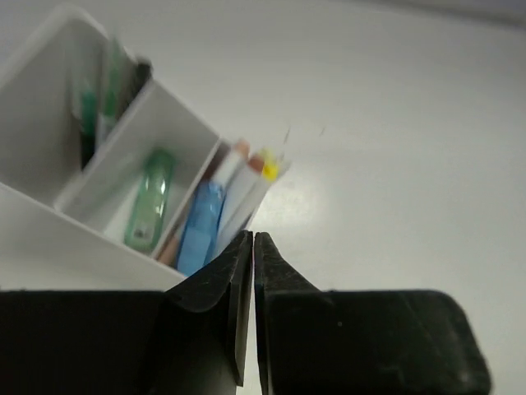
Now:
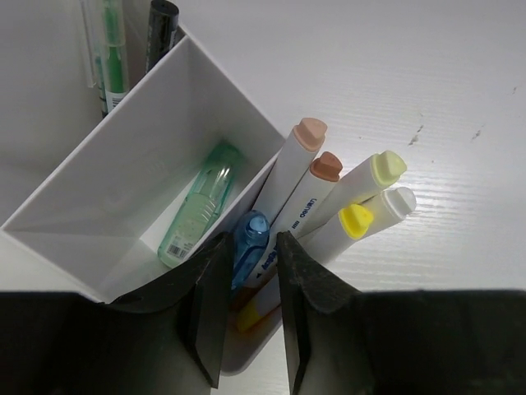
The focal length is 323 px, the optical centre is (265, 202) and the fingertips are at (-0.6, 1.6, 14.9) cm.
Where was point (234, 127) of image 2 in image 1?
[171, 137]
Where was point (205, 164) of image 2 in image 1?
[146, 169]
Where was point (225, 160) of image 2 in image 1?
[163, 163]
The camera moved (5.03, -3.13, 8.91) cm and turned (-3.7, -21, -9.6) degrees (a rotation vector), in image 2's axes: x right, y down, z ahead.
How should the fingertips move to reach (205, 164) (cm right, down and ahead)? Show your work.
Match in image 1: (146, 169)
Lens distortion: small
Without the rotation = (146, 169) rotated by (3.7, 21, 9.6) degrees = (277, 141)
Parallax in x = 277 - 205 = 72 px
Pixels from centre = 277 - 265 = 12 px
Depth = (focal length * move right - pixels from centre * move ahead) / parallax = (323 * 5.03 - 12 * 8.91) / 72 = (1624.69 - 106.92) / 72 = 1517.77 / 72 = 21.1 cm
Right of the camera = (x - centre x) * depth / focal length = (205 - 265) * 21.1 / 323 = -3.9 cm
Down from the camera = (y - centre y) * depth / focal length = (164 - 202) * 21.1 / 323 = -2.5 cm
From the fingertips = (right, down, depth) - fingertips = (-3.9, -2.5, 21.1) - (-0.6, 1.6, 14.9) = (-3.3, -4.1, 6.2) cm
Is that point where the fingertips would close? no
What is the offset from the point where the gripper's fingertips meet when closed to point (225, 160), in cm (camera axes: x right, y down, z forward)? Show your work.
Match in image 1: (163, 163)
Lens distortion: small
Without the rotation = (163, 163) rotated by (3.7, 21, 9.6) degrees = (293, 137)
Parallax in x = 293 - 225 = 68 px
Pixels from centre = 293 - 265 = 28 px
Depth = (focal length * move right - pixels from centre * move ahead) / parallax = (323 * 5.03 - 28 * 8.91) / 68 = (1624.69 - 249.48) / 68 = 1375.21 / 68 = 20.2 cm
Right of the camera = (x - centre x) * depth / focal length = (225 - 265) * 20.2 / 323 = -2.5 cm
Down from the camera = (y - centre y) * depth / focal length = (160 - 202) * 20.2 / 323 = -2.6 cm
From the fingertips = (right, down, depth) - fingertips = (-2.5, -2.6, 20.2) - (-0.6, 1.6, 14.9) = (-1.9, -4.2, 5.3) cm
Is that point where the fingertips would close? no
